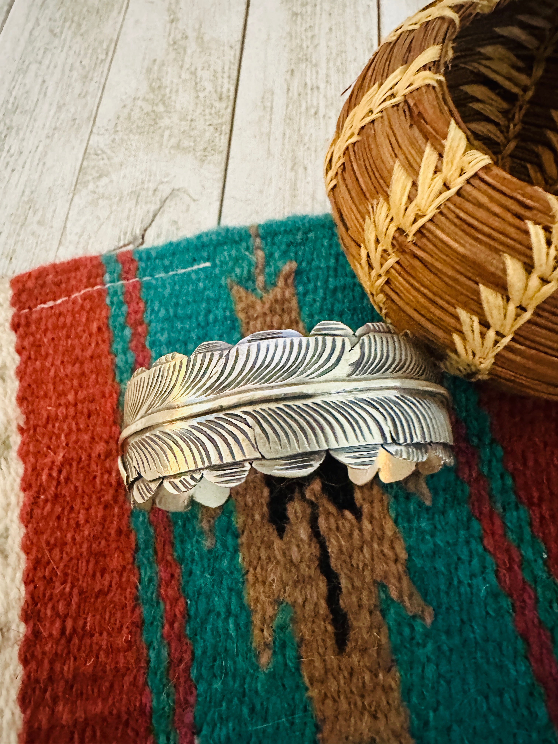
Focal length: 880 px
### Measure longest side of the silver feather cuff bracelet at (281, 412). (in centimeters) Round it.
about 6 centimeters

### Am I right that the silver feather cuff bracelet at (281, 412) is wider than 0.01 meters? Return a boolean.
true

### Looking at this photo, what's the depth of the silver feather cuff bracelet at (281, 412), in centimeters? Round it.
about 17 centimeters

